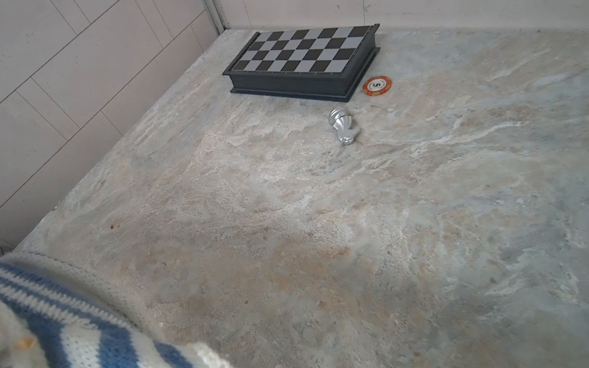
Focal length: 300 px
1. Going by depth from the camera, is point (346, 60) the nearer one relative to point (411, 128)? True or false?
false
2. How far back is point (30, 73) relative to point (512, 131), as seen by the camera? No need to be exact. Tell me briefly.
Something like 16 centimeters.
3. Say the depth of point (324, 220). No need to be exact. Tell me briefly.
Approximately 38 centimeters.
